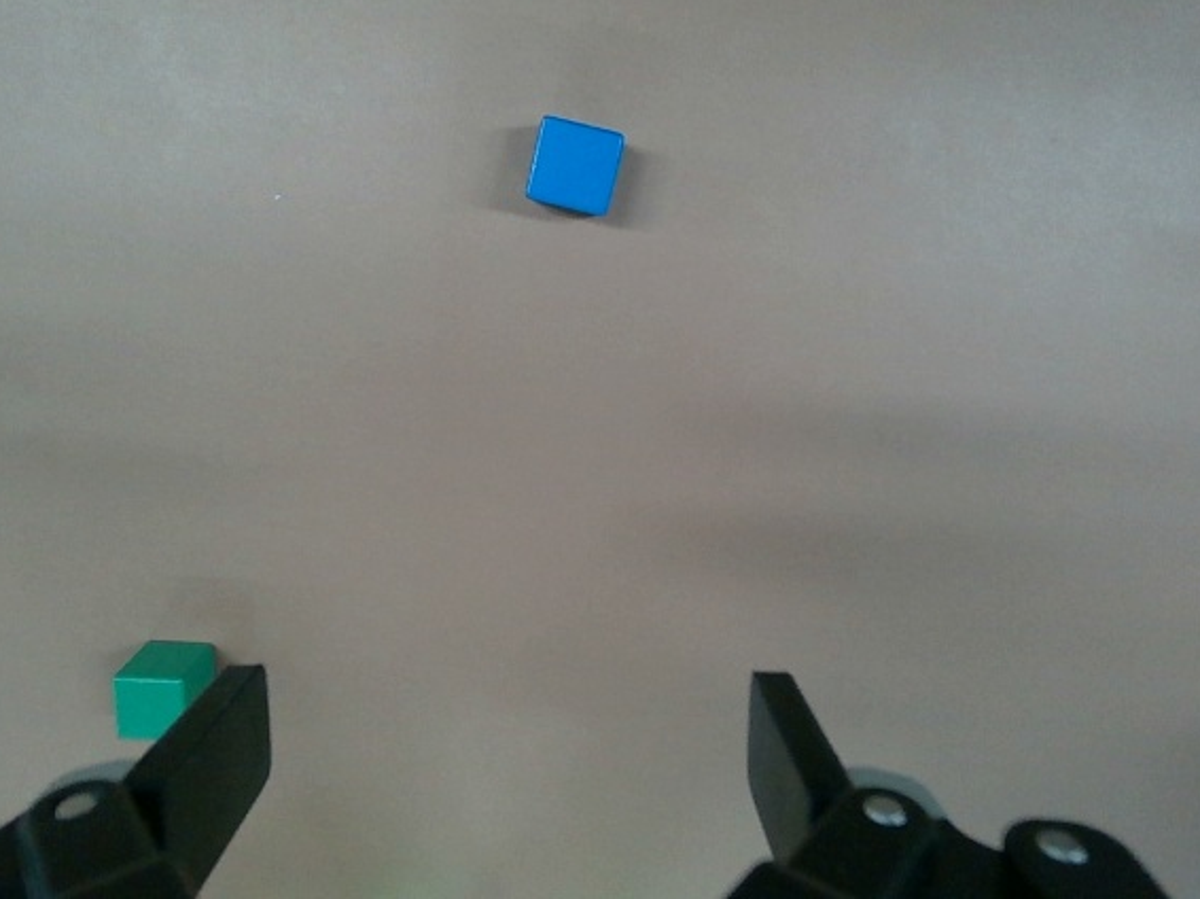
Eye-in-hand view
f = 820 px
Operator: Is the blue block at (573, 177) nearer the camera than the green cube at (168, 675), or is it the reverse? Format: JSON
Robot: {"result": "blue block"}
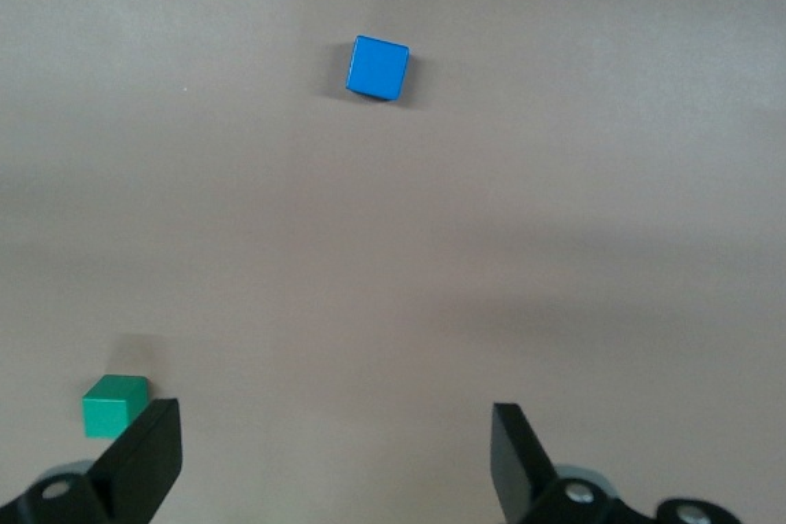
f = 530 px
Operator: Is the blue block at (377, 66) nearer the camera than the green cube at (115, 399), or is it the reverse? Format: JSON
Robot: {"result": "blue block"}
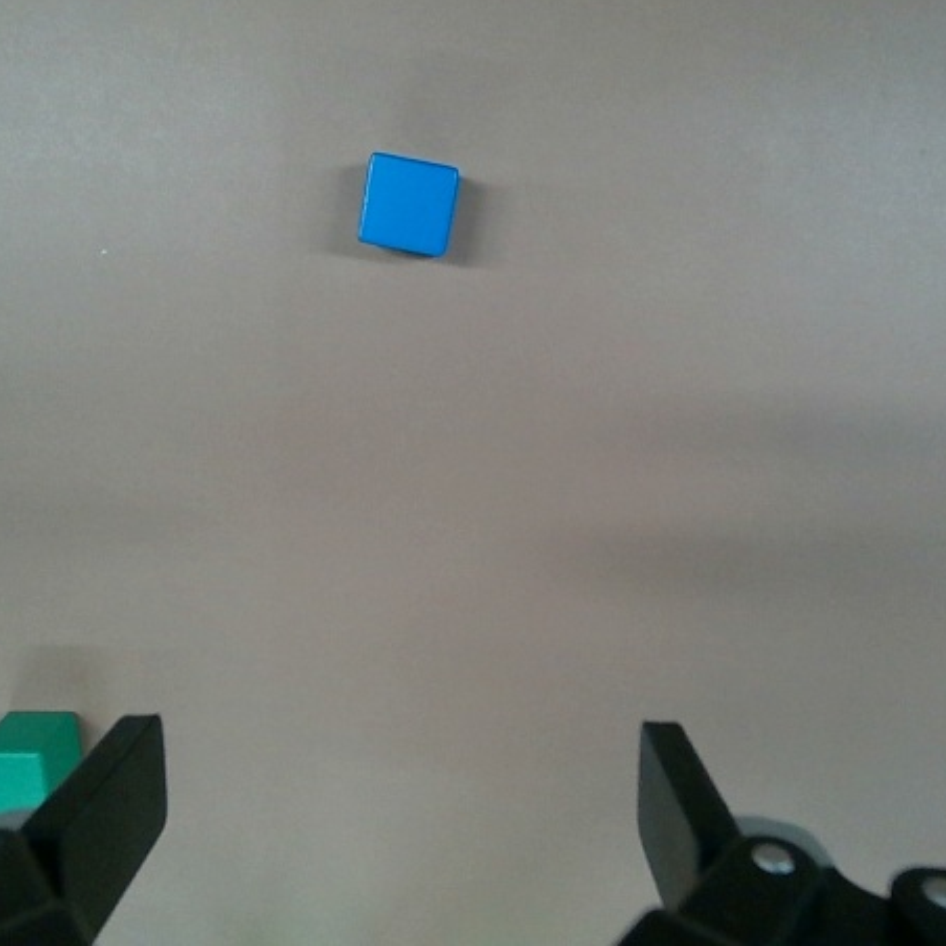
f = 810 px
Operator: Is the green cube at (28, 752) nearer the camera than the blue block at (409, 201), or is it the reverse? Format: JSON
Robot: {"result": "blue block"}
